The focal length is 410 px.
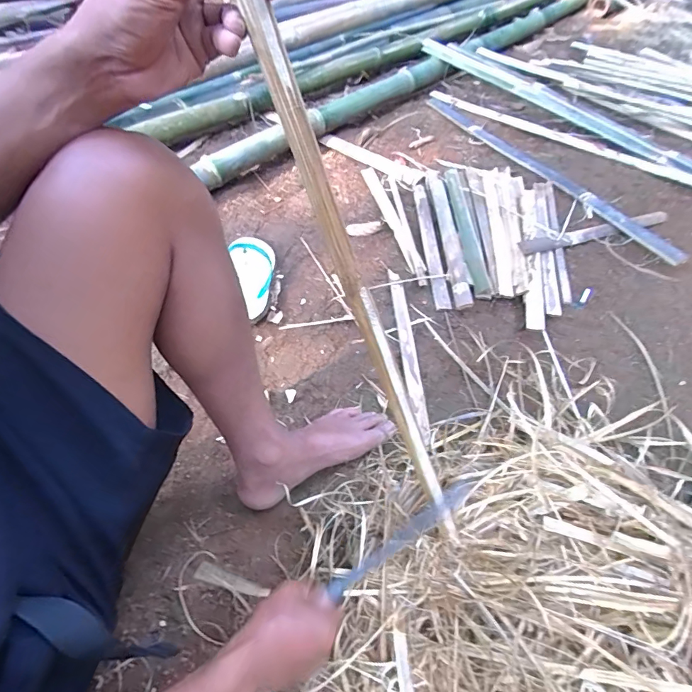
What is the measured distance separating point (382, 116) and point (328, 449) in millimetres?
1092

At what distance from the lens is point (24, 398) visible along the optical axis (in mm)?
310

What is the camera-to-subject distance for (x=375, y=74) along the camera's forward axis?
1.444 m

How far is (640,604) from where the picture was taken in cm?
44.7

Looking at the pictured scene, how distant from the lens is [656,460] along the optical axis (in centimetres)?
62.0

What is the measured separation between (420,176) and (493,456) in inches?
29.27

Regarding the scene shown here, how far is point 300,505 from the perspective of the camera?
554 millimetres

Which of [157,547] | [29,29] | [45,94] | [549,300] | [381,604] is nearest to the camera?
[45,94]

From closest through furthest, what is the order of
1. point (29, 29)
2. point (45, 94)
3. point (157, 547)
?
point (45, 94)
point (157, 547)
point (29, 29)

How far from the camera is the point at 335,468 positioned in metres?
0.606

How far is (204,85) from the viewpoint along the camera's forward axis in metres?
1.185

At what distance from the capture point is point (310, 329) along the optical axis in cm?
76.6

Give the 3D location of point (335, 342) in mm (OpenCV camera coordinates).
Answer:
(-19, -7, 745)

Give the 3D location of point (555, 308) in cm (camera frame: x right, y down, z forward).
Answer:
(39.7, -7.0, 77.5)

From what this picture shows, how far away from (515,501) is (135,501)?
449 millimetres

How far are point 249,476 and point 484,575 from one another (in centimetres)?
31.7

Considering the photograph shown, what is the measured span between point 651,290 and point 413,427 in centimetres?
65.3

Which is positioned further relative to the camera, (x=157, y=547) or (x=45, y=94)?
(x=157, y=547)

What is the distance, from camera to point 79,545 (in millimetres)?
334

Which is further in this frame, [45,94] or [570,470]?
[570,470]

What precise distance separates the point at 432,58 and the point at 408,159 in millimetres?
469

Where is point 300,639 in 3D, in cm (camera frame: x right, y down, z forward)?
(-4.2, 27.6, 38.4)

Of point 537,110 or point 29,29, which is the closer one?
point 537,110
